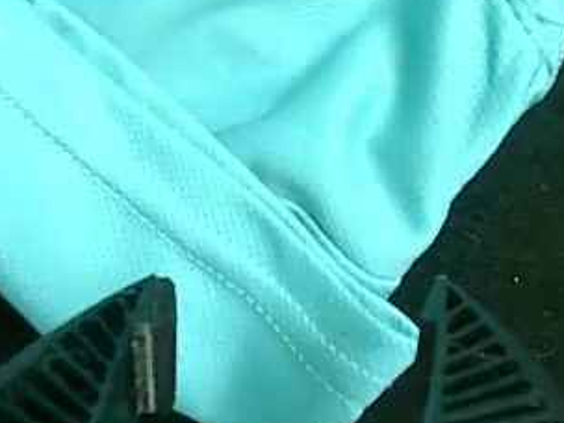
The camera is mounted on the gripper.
the point at (444, 353)/the point at (266, 43) closer to camera ... point at (444, 353)
depth diff the point at (559, 101) - the point at (19, 381) (m) ... 0.076
dist the point at (19, 381) to the point at (444, 353) (m) ... 0.054
est. distance the point at (266, 43) to the point at (559, 101) (m) ... 0.065
